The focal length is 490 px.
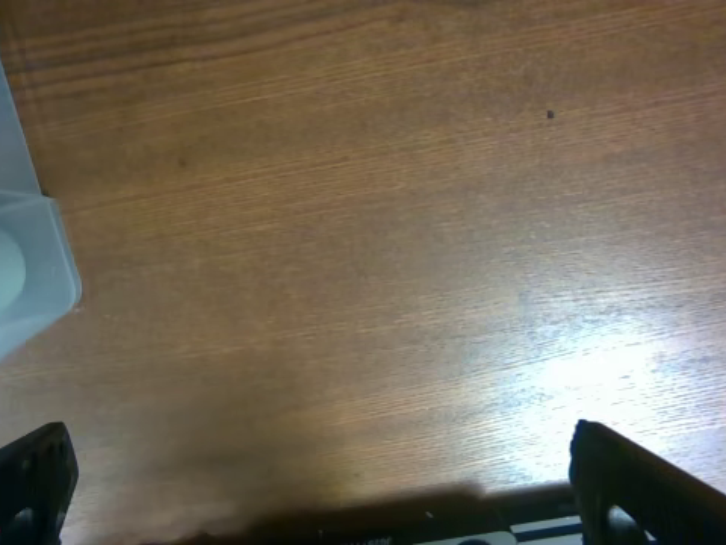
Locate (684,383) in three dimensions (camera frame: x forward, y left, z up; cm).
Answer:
(33.9, -20.7, -7.2)

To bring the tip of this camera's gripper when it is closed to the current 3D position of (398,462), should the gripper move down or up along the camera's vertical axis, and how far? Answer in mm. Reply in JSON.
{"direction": "down", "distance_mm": 94}

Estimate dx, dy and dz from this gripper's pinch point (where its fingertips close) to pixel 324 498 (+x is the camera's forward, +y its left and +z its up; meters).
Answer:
(0.244, 0.017, -0.122)

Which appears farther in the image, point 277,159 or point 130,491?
point 130,491

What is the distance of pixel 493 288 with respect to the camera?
12.60 inches

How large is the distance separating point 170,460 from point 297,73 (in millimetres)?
269

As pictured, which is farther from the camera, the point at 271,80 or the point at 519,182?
the point at 519,182

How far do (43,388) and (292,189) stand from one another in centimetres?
21.7

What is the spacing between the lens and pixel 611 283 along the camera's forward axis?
0.325m

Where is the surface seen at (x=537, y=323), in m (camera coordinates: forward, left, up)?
(0.326, -0.110, -0.032)

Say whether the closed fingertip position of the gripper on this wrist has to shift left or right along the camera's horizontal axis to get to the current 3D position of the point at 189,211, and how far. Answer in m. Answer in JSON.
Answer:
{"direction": "left", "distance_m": 0.099}

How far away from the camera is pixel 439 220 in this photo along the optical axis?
1.017 ft

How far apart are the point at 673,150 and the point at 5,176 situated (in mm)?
407

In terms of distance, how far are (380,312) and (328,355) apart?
44 millimetres

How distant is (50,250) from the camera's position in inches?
11.43

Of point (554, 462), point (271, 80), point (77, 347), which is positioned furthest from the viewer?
point (554, 462)

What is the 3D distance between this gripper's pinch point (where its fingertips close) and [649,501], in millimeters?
55

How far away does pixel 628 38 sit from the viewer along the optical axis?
11.79 inches

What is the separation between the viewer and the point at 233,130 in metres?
0.292

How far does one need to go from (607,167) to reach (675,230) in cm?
5.9

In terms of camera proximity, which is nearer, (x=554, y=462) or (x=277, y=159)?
(x=277, y=159)

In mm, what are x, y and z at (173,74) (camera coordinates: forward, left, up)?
(284, 114, 119)

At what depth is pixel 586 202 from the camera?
31.4cm

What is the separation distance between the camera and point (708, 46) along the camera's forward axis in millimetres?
303

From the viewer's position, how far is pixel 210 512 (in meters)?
0.335

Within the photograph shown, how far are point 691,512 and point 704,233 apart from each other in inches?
12.23

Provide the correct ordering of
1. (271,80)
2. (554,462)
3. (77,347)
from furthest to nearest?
1. (554,462)
2. (77,347)
3. (271,80)
